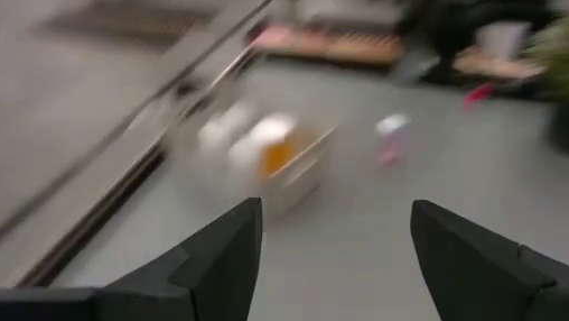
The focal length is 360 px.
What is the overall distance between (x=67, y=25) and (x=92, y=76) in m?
1.01

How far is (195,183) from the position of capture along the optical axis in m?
0.47

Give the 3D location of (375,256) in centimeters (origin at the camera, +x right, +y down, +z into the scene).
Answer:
(9.7, 10.1, 38.1)

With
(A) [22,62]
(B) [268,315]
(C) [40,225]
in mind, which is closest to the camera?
(B) [268,315]

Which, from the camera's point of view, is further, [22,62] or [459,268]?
[22,62]

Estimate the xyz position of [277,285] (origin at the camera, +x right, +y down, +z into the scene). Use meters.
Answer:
(-0.007, 0.124, 0.364)

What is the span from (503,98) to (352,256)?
16.81 inches

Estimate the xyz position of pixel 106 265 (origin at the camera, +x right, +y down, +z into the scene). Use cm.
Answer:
(-18.4, 10.9, 39.1)

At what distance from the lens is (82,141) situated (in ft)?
5.93

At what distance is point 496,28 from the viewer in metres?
0.80

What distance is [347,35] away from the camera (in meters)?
0.80

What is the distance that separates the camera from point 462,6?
0.54 metres

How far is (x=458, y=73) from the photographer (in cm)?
62.8

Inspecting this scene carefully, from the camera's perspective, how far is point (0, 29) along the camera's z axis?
2904 millimetres

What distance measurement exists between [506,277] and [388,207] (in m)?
0.38

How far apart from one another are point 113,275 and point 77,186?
1.38 m

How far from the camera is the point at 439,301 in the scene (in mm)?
88

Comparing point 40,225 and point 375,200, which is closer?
point 375,200

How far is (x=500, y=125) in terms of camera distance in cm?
54.1

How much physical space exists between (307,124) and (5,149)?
1.90 meters

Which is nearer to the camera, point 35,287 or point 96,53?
point 35,287

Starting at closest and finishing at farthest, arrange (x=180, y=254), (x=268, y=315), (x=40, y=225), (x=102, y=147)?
(x=180, y=254)
(x=268, y=315)
(x=40, y=225)
(x=102, y=147)

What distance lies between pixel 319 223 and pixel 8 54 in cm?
301.8
